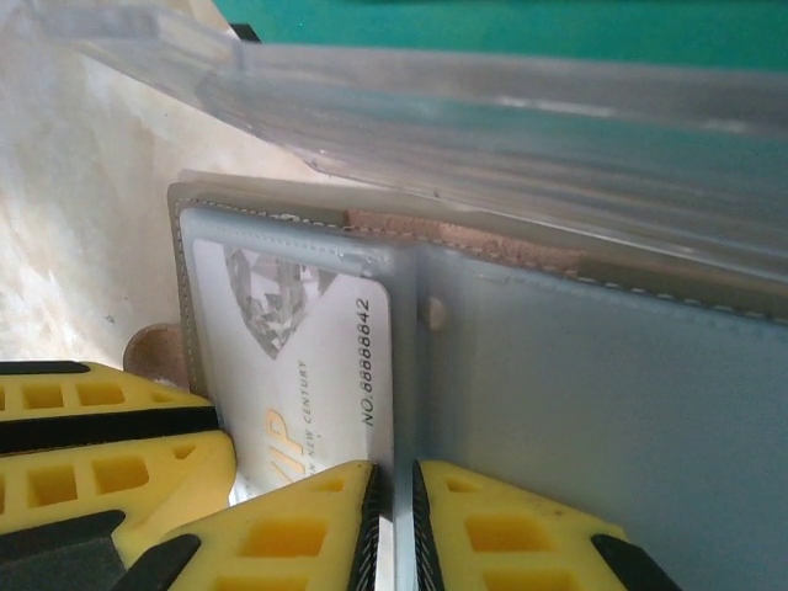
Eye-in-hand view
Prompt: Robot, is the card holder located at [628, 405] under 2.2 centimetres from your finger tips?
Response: No.

